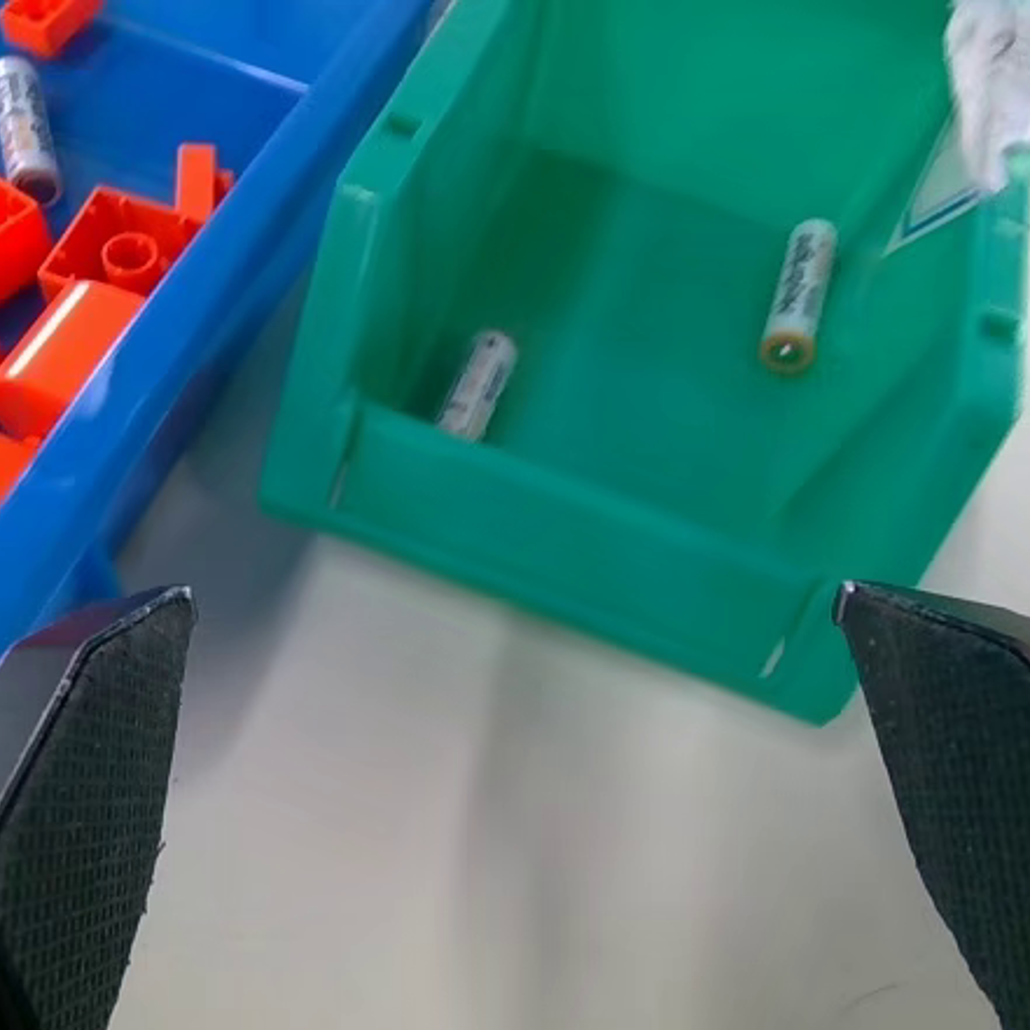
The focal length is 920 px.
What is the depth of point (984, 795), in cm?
7.5
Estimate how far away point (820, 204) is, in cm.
25.9
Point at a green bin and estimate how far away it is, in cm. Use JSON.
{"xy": [559, 526], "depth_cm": 19.3}
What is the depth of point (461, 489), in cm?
19.3
